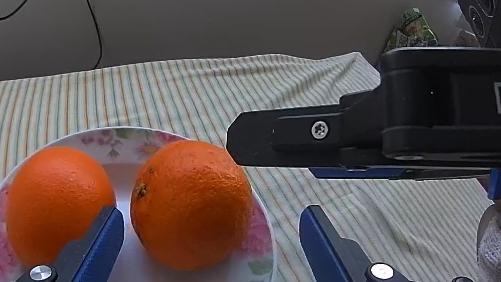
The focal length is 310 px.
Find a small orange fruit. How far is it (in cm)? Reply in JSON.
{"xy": [192, 195], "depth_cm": 14.4}
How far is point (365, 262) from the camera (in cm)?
7.6
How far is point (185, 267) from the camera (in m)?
0.15
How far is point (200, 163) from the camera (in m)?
0.15
